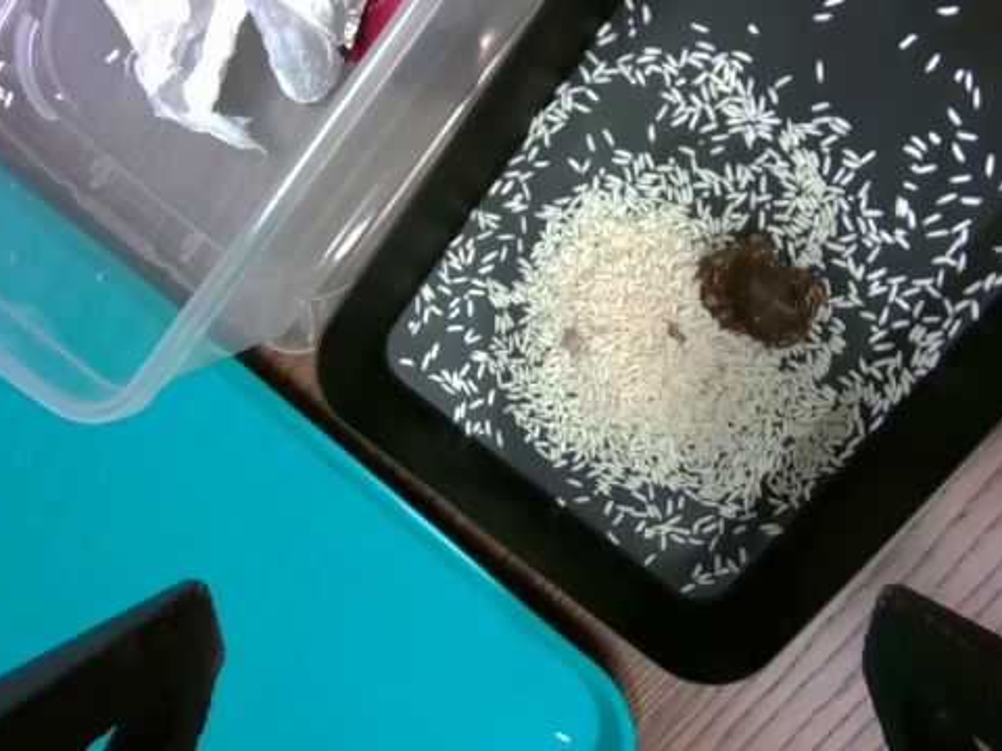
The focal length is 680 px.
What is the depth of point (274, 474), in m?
0.281
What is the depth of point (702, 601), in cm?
26.6
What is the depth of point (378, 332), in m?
0.258
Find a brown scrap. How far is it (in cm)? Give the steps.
Location: (760, 291)
Opposite edges: (709, 254), (809, 329)
Size in the image = √((809 - 709)² + (329 - 254)²) = 125 px
True size ≈ 4.5 cm
Depth = focal length · true size / size in the image = 680 · 4.5 / 125 = 24.5 cm
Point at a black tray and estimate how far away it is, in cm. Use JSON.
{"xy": [754, 624], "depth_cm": 25.6}
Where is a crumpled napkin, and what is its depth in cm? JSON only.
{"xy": [220, 51], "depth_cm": 22.7}
